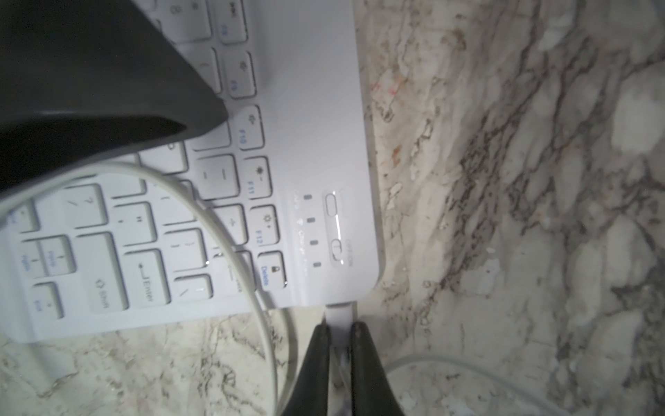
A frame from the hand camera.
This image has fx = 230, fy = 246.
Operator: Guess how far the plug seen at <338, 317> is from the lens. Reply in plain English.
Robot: By my estimate, the plug seen at <338, 317> is 84 mm from the camera.
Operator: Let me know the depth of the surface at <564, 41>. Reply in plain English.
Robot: The surface at <564, 41> sits 76 mm from the camera.
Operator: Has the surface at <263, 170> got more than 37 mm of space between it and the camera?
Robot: yep
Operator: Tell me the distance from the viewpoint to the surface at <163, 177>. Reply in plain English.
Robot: The camera is separated from the surface at <163, 177> by 80 mm.
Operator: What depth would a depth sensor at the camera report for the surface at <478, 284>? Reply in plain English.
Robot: Relative to the camera, the surface at <478, 284> sits at a depth of 88 mm.
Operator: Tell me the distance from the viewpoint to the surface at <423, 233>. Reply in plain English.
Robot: The surface at <423, 233> is at a depth of 85 mm.
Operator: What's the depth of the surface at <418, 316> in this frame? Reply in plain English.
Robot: From the lens, the surface at <418, 316> is about 88 mm away.
